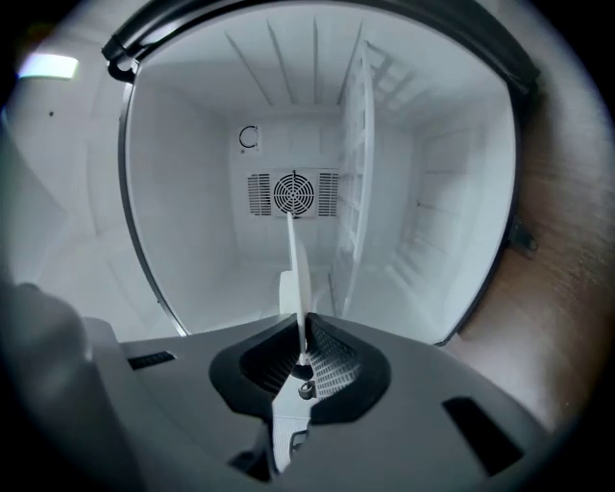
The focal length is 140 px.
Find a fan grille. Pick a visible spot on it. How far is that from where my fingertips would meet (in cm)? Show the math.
Where the fingertips would meet: pixel (299, 314), depth ~ 10.7 cm
Fan grille: pixel (293, 193), depth ~ 27.6 cm
Forward = object depth - fingertip depth = 27.6 - 10.7 = 16.9 cm
Right of the fingertips ~ -2.2 cm
Down from the fingertips ~ -15.7 cm
Distance = sqrt(forward**2 + right**2 + down**2) = sqrt(16.9**2 + (-2.2)**2 + (-15.7)**2) = 23.2 cm
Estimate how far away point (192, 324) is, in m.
0.177
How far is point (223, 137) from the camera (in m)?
0.217
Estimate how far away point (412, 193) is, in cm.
26.0
